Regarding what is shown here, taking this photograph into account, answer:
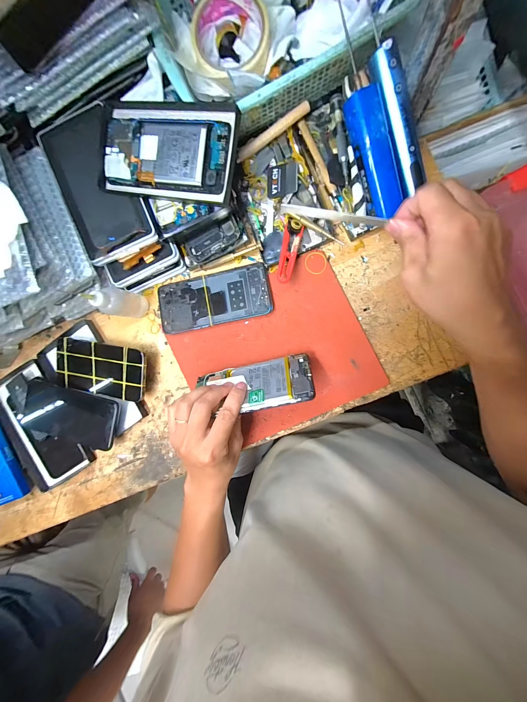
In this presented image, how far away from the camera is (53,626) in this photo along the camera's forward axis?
49.2cm

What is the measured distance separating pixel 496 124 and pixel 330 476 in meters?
0.555

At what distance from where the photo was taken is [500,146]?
0.393 meters

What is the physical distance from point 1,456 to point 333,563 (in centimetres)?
49.7

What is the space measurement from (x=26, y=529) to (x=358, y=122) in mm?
748

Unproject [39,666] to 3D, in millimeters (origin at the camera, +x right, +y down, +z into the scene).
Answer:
(-393, 553, 457)

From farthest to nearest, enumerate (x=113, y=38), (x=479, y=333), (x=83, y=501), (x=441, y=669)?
(x=83, y=501)
(x=113, y=38)
(x=479, y=333)
(x=441, y=669)

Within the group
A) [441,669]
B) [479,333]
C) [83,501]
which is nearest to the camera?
[441,669]

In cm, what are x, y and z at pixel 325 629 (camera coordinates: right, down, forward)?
(4.4, 19.5, 18.3)

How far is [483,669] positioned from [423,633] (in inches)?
1.17

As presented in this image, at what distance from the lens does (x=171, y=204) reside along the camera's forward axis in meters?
0.322

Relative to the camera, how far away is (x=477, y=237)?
0.652 ft

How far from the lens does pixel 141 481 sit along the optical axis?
0.403m

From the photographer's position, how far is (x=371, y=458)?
1.097 feet

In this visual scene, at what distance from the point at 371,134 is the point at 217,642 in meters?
0.500

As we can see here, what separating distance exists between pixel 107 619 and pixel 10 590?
209 mm

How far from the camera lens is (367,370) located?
0.345 meters

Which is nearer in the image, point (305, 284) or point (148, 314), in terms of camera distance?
point (305, 284)

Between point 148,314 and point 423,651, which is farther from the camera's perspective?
point 148,314

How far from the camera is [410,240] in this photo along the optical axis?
245 millimetres

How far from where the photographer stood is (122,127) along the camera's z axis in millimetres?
309

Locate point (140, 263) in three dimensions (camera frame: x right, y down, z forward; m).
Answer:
(-0.166, -0.118, 0.351)

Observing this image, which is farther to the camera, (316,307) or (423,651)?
(316,307)
